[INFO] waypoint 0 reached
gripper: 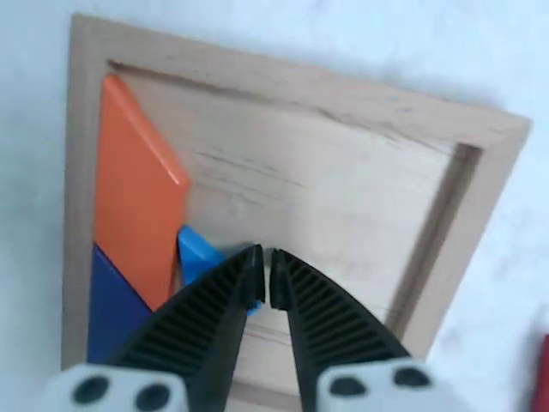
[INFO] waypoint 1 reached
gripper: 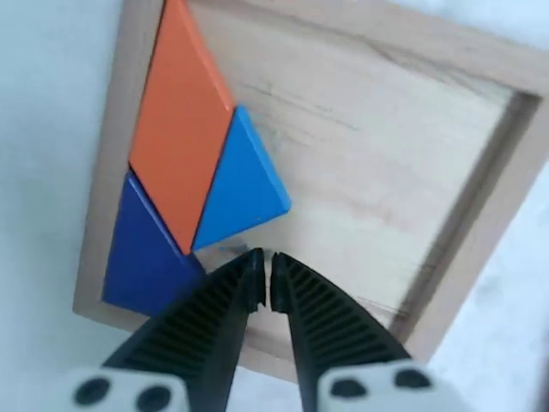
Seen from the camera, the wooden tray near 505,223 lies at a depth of one hundred fifteen millimetres.
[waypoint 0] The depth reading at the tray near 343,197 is one hundred sixteen millimetres.
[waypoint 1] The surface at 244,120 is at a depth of one hundred eleven millimetres.
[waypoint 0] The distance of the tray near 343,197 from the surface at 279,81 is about thirty-nine millimetres.
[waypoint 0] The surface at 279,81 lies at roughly one hundred three millimetres from the camera.
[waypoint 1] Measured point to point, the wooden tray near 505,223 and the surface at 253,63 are eighty-seven millimetres apart.
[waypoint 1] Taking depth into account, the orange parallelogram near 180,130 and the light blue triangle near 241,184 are twenty-four millimetres apart.
